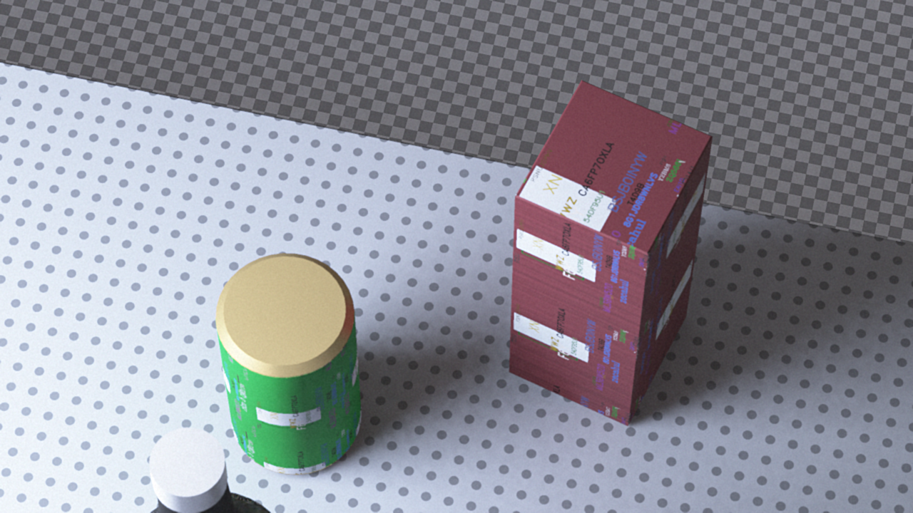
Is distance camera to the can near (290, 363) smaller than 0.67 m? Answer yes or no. no
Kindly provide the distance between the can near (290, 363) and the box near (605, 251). 0.16 m
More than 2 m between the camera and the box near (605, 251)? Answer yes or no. no
